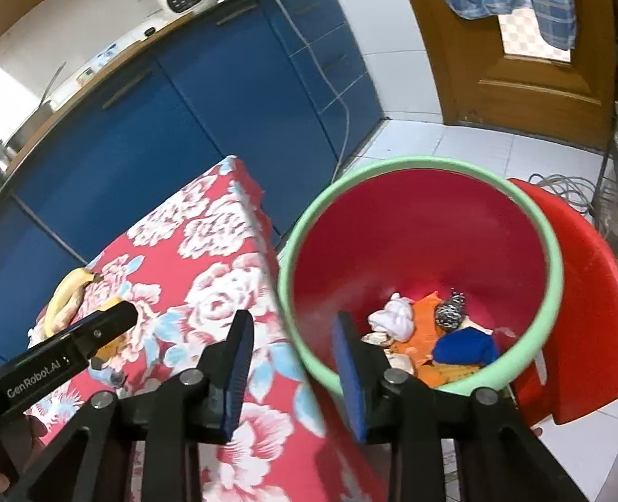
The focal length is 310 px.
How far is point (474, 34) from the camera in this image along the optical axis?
72.0 centimetres

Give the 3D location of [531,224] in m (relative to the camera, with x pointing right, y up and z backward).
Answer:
(0.191, 0.021, -0.209)

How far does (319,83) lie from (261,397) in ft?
3.418

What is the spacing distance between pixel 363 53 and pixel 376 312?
114.2cm

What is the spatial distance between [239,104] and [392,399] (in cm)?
87.2

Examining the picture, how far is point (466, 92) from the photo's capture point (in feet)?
3.080

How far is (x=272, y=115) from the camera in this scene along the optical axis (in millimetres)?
876

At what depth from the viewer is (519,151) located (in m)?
0.886

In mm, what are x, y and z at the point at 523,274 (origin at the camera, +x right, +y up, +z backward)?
(213, -24, -247)

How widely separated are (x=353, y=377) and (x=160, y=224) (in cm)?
41.3

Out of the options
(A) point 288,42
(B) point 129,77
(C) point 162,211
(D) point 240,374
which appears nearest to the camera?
(D) point 240,374

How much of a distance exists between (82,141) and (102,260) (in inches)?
12.24

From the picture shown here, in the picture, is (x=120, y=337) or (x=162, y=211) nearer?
(x=120, y=337)

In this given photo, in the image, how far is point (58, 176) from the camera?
49.7 centimetres

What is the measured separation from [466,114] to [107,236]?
1.309 metres

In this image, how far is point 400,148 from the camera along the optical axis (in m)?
1.164

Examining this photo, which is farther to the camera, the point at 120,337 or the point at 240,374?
the point at 120,337

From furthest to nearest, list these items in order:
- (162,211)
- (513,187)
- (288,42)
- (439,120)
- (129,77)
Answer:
(439,120) > (288,42) > (129,77) > (162,211) > (513,187)

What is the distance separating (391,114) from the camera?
1280 mm

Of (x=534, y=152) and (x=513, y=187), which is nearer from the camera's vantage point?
(x=513, y=187)

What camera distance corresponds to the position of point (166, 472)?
46mm

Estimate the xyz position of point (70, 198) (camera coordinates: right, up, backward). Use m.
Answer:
(-0.545, 0.116, -0.533)

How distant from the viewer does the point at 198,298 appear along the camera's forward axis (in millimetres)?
279
